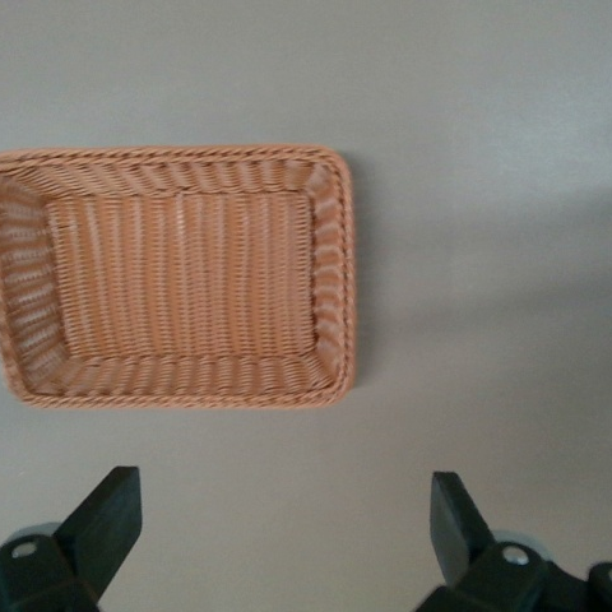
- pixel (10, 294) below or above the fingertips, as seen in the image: above
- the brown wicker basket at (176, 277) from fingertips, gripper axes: left 13.9 cm / up 6.7 cm / forward 36.2 cm
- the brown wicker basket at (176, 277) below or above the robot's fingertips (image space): above
